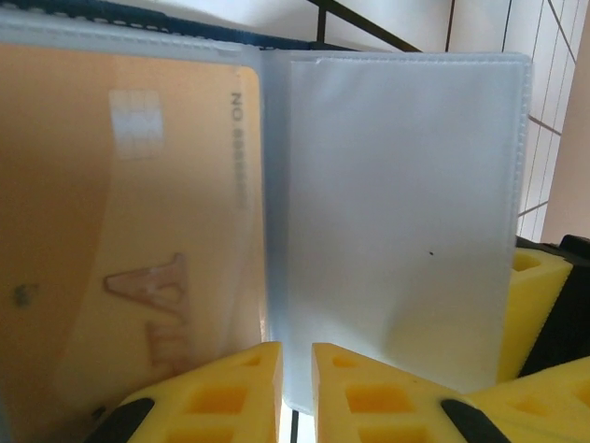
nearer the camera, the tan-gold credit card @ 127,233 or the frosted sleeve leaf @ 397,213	the tan-gold credit card
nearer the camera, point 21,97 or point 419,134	point 21,97
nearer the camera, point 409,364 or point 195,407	point 195,407
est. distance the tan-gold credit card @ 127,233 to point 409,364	73 millimetres
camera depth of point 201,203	72 millimetres
